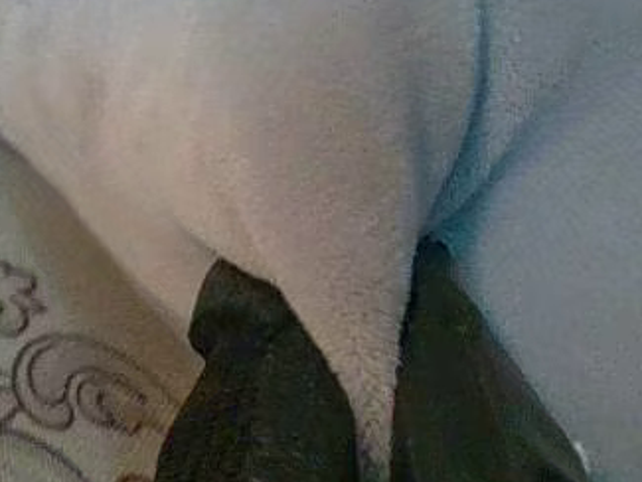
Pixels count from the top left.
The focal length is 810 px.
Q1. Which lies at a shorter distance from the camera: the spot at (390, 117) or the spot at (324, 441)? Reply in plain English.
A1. The spot at (324, 441) is nearer the lens.

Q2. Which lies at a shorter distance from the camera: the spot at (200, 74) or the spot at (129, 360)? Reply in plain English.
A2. The spot at (200, 74) is nearer the lens.

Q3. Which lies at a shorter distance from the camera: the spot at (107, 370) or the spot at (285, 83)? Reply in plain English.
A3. The spot at (285, 83) is nearer the lens.

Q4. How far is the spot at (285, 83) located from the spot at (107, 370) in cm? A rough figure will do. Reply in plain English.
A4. It's about 12 cm.

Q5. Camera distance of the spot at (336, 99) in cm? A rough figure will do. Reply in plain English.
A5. Its depth is about 9 cm.

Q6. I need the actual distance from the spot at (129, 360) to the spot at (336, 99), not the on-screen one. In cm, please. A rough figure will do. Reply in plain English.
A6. ~12 cm

